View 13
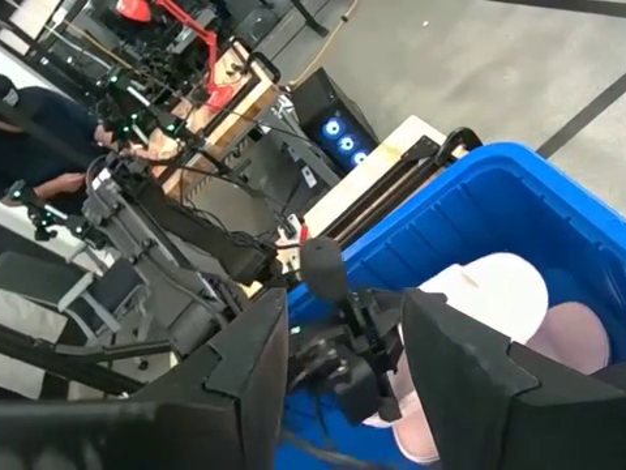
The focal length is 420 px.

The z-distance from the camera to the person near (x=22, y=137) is 171 centimetres.
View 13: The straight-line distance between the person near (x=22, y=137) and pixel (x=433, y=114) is 193 centimetres.
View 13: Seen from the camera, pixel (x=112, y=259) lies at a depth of 275 centimetres.
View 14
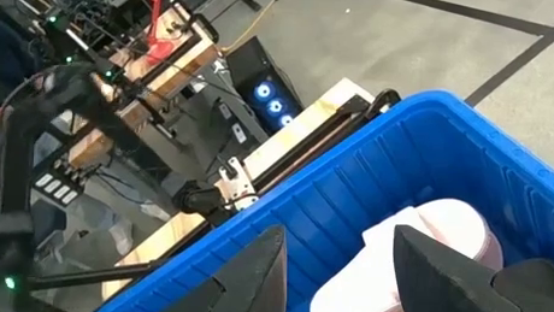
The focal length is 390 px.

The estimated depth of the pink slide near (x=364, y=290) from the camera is 48 centimetres.
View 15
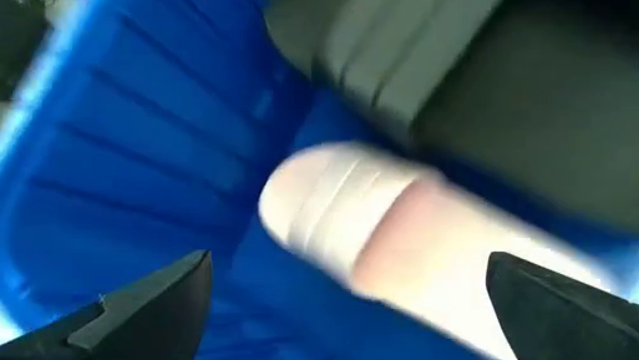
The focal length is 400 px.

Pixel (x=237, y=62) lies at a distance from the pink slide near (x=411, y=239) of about 17 centimetres.
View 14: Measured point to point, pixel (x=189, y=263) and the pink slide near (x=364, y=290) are 23 centimetres apart.
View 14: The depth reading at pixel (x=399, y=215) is 46 centimetres.
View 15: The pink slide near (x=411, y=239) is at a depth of 27 centimetres.
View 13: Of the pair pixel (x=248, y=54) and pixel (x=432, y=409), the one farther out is pixel (x=248, y=54).
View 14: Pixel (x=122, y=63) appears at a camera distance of 213 centimetres.
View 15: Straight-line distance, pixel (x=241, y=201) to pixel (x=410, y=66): 18 centimetres.
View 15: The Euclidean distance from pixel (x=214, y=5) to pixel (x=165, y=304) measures 22 centimetres.
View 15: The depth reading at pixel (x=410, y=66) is 21 centimetres.
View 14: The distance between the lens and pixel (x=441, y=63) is 209 centimetres.
